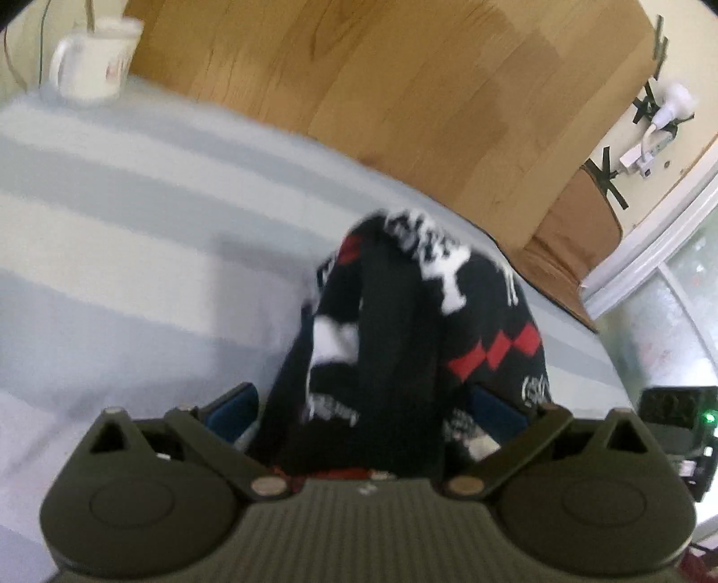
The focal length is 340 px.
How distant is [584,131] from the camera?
0.44 meters

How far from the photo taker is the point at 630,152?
0.46 meters

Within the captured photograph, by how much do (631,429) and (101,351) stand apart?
20.6 centimetres

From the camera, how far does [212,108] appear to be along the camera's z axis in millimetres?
304

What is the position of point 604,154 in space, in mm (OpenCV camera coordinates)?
(470, -309, 486)

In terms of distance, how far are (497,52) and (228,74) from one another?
14.42 inches

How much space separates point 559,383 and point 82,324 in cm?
46.4

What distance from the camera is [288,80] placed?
0.36 metres

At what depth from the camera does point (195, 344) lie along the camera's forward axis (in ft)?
0.52

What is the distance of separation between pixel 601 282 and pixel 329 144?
29.35 inches

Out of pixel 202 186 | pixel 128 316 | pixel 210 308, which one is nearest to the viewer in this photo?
pixel 128 316

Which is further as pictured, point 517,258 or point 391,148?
point 517,258

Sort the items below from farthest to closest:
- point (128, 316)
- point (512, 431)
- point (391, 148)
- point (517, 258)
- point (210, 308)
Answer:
point (517, 258) → point (391, 148) → point (210, 308) → point (128, 316) → point (512, 431)

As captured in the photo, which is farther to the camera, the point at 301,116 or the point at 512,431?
the point at 301,116

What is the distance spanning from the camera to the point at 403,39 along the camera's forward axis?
12.92 inches

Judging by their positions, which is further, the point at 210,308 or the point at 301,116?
the point at 301,116

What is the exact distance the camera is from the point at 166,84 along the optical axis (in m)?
0.28

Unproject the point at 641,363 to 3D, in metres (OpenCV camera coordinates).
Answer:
(0.689, 0.130, 0.625)

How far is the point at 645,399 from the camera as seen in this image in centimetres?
19.2

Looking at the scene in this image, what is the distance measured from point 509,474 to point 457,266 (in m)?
0.11

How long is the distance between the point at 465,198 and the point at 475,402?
0.50 meters

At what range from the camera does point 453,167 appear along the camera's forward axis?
49.7cm

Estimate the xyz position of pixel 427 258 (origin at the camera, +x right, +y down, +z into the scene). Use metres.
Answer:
(0.028, -0.024, 0.149)
